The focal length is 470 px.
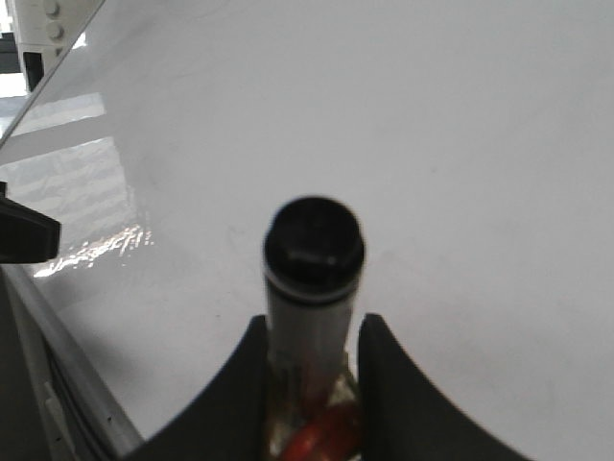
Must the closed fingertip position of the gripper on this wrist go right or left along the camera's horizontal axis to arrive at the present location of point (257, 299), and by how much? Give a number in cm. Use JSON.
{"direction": "left", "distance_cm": 3.7}

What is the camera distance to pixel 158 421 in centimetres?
31.6

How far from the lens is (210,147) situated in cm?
41.3

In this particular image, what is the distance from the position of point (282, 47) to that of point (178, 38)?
17.2 centimetres

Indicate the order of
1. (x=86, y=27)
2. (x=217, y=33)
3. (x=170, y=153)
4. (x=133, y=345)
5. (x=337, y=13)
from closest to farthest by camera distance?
(x=133, y=345) → (x=337, y=13) → (x=170, y=153) → (x=217, y=33) → (x=86, y=27)

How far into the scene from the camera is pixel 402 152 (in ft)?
0.995

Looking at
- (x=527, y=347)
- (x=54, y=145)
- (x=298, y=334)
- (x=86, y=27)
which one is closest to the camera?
(x=298, y=334)

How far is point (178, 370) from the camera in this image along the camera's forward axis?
32.5 cm

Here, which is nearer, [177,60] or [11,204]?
[11,204]

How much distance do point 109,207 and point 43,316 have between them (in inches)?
4.49

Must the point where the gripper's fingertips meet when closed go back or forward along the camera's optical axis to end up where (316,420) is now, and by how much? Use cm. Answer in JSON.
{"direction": "back", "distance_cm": 2.4}

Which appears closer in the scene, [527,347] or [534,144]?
[527,347]

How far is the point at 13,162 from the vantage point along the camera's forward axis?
63.5 cm

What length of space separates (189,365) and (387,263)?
0.154 m

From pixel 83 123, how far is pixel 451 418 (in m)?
0.596

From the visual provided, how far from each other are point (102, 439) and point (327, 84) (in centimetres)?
30.9

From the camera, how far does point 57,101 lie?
0.642m

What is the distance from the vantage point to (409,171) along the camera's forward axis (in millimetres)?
295

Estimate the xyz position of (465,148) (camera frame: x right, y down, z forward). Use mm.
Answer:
(92, -43, 280)

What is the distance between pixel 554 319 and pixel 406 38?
218 mm

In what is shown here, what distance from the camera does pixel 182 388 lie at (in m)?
0.316

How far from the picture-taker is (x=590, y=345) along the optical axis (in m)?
0.208

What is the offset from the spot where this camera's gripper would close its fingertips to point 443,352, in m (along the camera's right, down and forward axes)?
(0.067, 0.035, 0.122)

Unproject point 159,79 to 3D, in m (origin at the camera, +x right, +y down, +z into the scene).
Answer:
(-0.163, -0.153, 0.511)

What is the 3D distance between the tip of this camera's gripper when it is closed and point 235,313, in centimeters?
21.2

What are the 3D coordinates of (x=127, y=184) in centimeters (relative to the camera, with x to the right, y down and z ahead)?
(-17.9, -3.5, 45.9)
